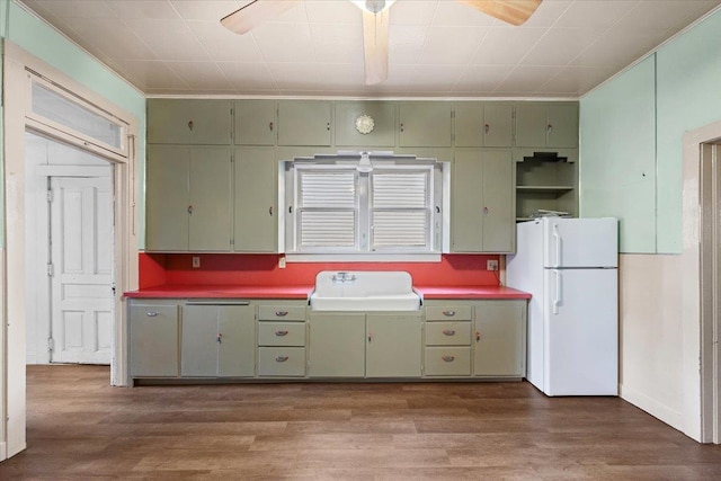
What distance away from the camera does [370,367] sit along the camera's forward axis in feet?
11.6

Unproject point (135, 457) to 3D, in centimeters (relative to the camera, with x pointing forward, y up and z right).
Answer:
(237, -132, -136)

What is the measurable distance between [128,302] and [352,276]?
6.82 ft

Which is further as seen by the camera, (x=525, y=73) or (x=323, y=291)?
(x=323, y=291)

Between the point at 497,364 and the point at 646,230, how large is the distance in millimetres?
1640

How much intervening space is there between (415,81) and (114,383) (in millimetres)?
3818

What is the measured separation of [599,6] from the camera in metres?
2.39

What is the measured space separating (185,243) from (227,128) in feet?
3.89

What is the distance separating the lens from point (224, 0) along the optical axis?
234cm

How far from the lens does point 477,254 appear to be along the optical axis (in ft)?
13.0

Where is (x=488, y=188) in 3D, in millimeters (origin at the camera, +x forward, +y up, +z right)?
(3859, 511, 1262)

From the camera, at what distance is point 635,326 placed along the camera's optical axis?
313cm

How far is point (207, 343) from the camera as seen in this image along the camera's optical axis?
11.6ft

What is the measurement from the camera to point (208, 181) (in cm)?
379

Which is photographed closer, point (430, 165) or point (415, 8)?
point (415, 8)

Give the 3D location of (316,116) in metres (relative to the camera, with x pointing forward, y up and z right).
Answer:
(3.80, 1.20, -0.43)

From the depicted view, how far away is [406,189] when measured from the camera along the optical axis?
4191mm

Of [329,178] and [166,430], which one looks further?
[329,178]

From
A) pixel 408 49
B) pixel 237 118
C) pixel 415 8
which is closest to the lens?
pixel 415 8

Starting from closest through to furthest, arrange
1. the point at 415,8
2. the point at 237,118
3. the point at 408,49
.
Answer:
the point at 415,8 < the point at 408,49 < the point at 237,118

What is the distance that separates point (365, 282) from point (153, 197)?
7.34ft

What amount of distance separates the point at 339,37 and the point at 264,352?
266cm

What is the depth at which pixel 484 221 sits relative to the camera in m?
3.87
